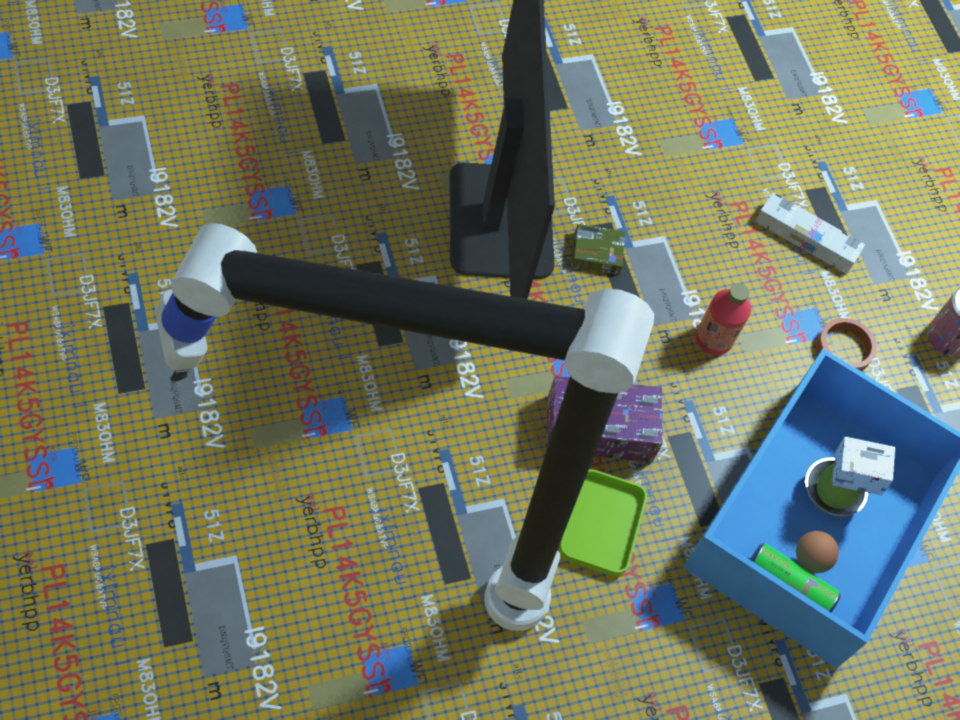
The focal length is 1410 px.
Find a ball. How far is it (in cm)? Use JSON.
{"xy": [817, 552], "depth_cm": 202.6}
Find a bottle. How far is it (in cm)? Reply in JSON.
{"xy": [724, 320], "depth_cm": 217.0}
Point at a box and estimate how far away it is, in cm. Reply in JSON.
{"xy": [863, 466], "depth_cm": 204.3}
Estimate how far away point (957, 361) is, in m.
2.31
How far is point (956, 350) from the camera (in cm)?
229.1
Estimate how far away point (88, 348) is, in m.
2.12
